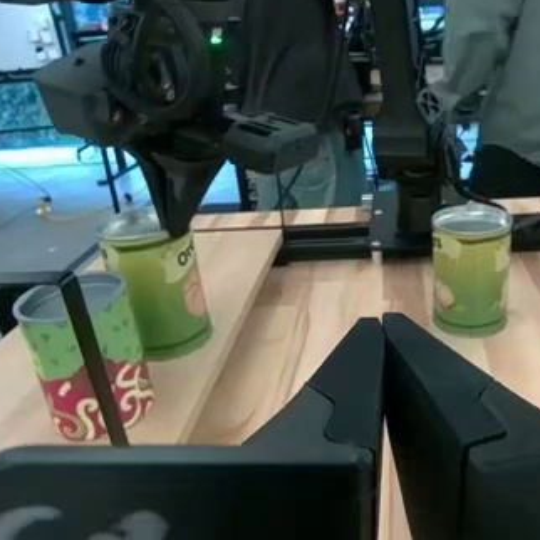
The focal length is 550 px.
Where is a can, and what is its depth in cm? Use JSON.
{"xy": [473, 227], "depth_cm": 45.6}
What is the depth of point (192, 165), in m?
0.330
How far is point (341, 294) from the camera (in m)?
0.569
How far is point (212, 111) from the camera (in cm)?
32.0
